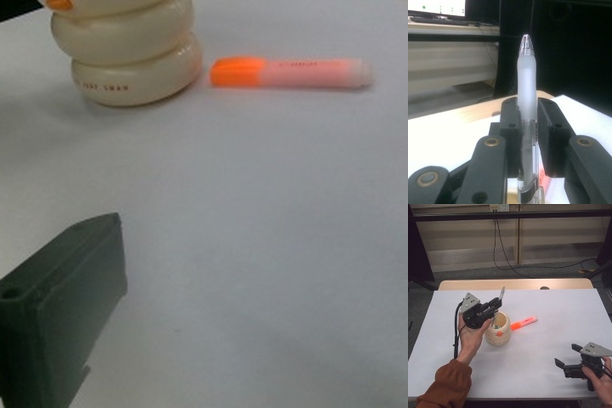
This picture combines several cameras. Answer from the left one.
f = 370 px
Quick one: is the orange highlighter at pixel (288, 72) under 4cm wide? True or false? True
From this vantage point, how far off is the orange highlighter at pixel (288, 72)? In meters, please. 0.268m
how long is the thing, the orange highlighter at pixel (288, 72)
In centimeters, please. 11.8cm
